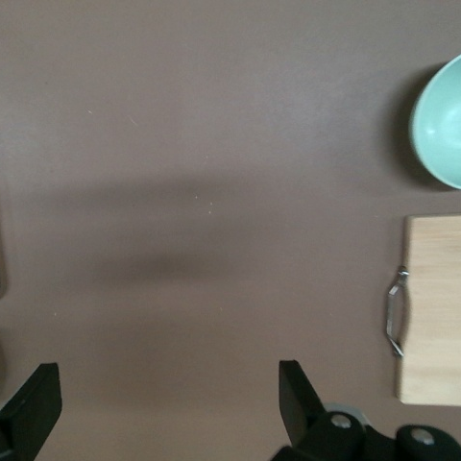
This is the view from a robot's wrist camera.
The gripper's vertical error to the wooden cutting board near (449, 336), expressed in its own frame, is 93 mm down.
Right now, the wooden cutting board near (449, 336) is 413 mm from the gripper tips.
